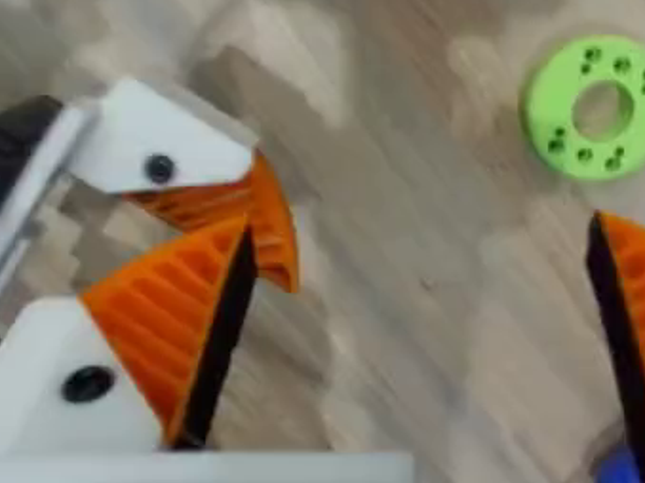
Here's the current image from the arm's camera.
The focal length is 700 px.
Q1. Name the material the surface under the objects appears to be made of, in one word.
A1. Wood

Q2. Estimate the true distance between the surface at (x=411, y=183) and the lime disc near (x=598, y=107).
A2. 4.9 in

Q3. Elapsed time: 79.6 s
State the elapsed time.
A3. 79.6 s

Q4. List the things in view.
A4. Orange and white gripper fingers, a green ring with holes, and part of a blue object.

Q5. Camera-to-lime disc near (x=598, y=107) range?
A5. 16.1 in

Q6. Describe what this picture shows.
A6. A close view from a gripper with orange ribbed fingers shows a wooden-looking surface with a lime-green ring that has small holes in it, another white and orange gripper finger, and part of a blue object at the edge.

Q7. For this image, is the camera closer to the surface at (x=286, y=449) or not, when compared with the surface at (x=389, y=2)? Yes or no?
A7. no

